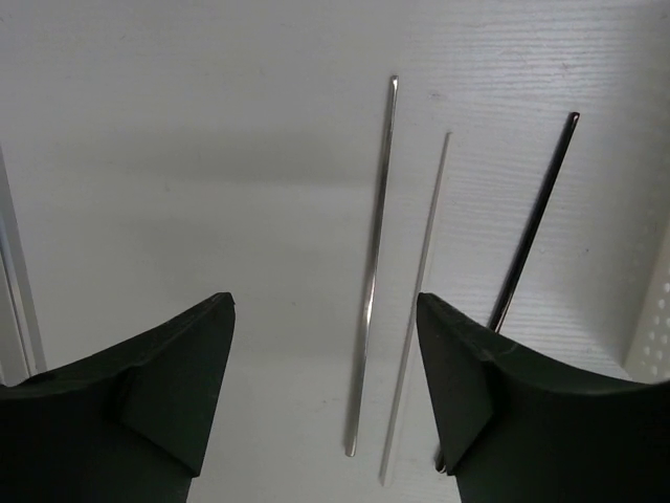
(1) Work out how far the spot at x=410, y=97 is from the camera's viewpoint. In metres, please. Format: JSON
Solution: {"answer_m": 0.205}
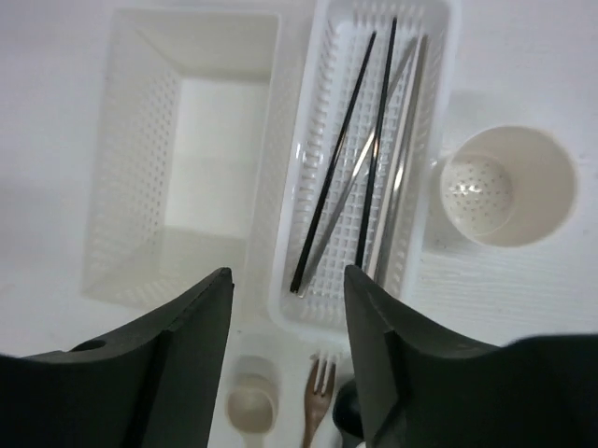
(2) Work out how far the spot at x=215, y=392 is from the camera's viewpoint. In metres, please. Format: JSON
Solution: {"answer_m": 0.114}
